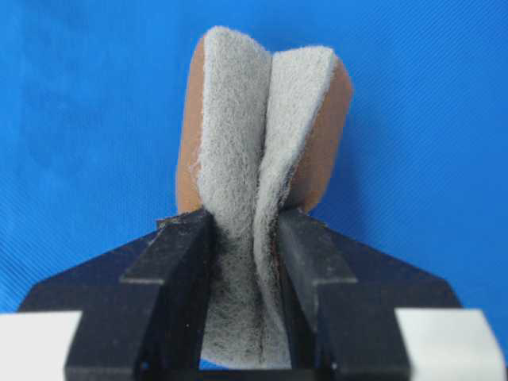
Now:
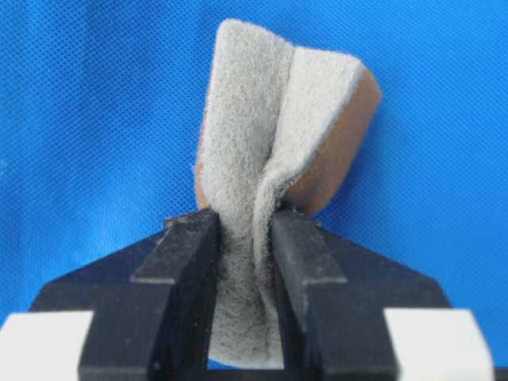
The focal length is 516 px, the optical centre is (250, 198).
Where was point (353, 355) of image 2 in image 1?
on the gripper
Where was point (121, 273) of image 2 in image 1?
on the gripper
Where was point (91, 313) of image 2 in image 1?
on the gripper
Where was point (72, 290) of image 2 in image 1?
on the gripper
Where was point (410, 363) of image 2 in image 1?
on the gripper
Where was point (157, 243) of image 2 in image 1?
on the gripper
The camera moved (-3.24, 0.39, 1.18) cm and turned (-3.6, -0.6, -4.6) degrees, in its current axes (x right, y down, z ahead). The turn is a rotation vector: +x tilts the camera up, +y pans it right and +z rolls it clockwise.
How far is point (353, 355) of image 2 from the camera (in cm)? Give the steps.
Same point in image 1: it moves with the camera, so can't triangulate
Depth ≈ 6.6 cm
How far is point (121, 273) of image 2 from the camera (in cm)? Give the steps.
Same point in image 1: it moves with the camera, so can't triangulate
Depth ≈ 8.6 cm
